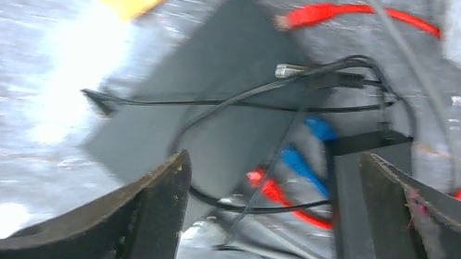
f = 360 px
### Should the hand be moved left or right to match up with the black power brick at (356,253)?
Right

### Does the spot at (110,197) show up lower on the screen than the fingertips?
Yes

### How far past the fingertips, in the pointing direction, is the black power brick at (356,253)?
Approx. 0.009 m

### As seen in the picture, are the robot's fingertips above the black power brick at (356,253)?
Yes

